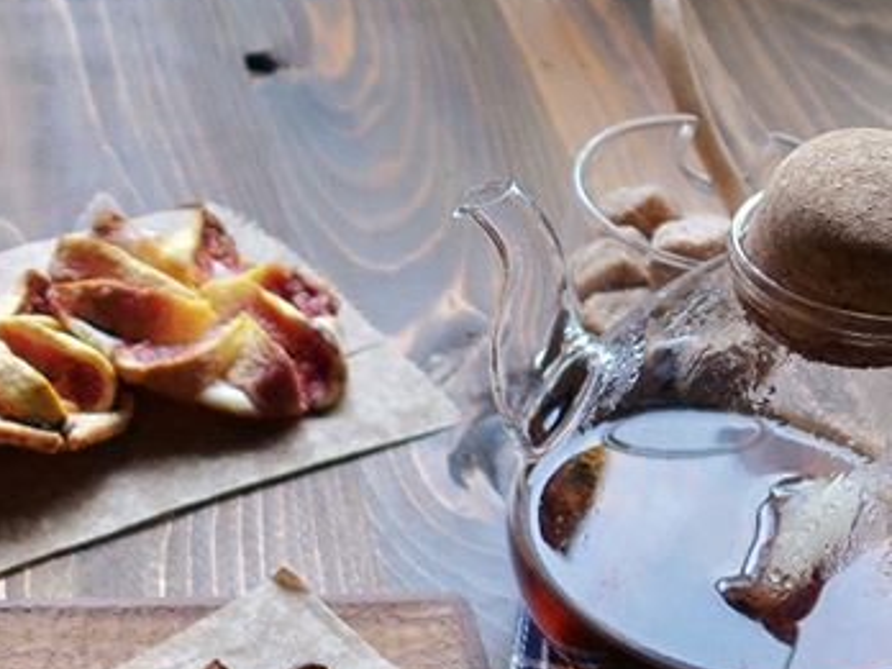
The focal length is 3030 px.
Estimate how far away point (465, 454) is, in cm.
90.8
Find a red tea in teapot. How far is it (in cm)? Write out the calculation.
Pixel: (716, 567)
Endpoints: (521, 485), (890, 644)
Apparent size = √((890 - 521)² + (644 - 485)²) = 402 px
True size ≈ 10.7 cm
Depth = focal length × true size / apparent size = 3030 × 10.7 / 402 = 80.6 cm
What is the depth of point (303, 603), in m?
0.832
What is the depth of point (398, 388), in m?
0.925
